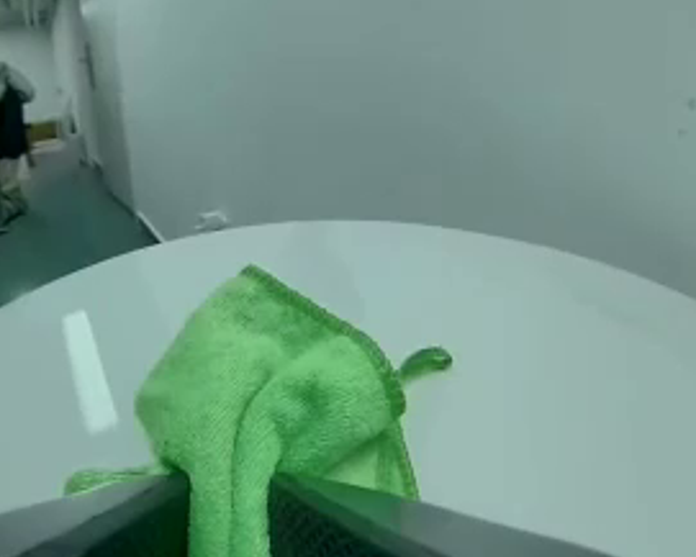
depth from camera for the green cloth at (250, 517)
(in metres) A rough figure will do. around 0.10 m
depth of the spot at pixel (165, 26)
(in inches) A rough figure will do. around 42 in
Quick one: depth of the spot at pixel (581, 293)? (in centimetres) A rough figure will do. around 29 cm
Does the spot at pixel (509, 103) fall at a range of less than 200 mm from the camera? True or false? false
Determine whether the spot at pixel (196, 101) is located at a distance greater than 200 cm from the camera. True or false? false
